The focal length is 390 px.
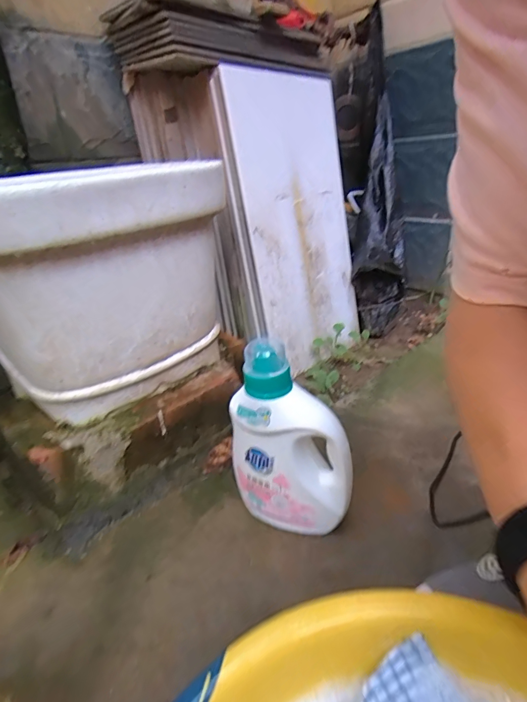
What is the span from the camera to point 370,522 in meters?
0.501

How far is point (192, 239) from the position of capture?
0.553 m

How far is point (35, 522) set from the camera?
541mm

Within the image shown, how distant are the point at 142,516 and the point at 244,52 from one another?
2.662 feet

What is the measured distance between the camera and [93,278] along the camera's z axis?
47.5 cm

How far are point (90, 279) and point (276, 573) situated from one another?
1.343ft

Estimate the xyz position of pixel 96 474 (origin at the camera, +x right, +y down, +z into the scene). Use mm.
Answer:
(-220, 163, 520)

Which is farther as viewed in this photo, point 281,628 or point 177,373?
point 177,373

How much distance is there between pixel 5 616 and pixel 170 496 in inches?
8.55

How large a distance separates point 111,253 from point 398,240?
745mm

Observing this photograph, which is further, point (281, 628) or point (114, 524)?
point (114, 524)

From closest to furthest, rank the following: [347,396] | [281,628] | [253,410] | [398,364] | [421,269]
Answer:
[281,628] < [253,410] < [347,396] < [398,364] < [421,269]

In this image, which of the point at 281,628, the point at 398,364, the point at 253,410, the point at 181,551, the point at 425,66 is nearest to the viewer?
the point at 281,628

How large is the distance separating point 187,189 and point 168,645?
20.03 inches

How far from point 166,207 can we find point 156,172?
41 mm

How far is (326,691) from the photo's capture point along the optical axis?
275mm

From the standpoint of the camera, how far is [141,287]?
0.523m

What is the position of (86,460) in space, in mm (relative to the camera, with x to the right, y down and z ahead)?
(-229, 141, 510)

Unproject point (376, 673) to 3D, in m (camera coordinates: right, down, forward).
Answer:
(0.078, 0.222, 0.272)

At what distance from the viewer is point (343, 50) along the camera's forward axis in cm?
104.9

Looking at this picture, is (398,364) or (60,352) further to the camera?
(398,364)

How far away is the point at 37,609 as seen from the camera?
434mm

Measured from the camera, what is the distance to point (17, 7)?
2.123ft
